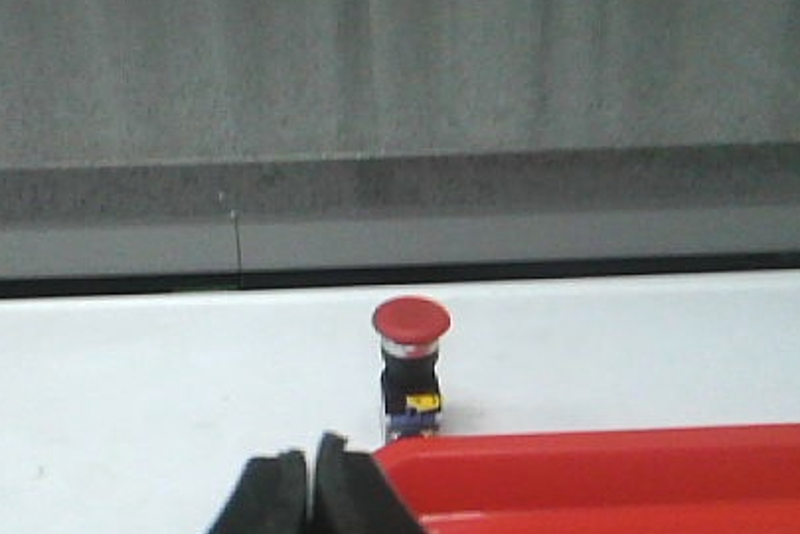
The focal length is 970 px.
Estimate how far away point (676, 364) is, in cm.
56.8
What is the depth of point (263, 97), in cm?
67.4
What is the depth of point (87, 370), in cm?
56.7
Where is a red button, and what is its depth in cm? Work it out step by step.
Location: (413, 321)
Endpoints: (374, 320), (449, 320)
Size in the image = 449 - 374 = 75 px
Real size ~ 3.7 cm
Distance = focal length * real size / size in the image = 970 * 3.7 / 75 = 47.9 cm
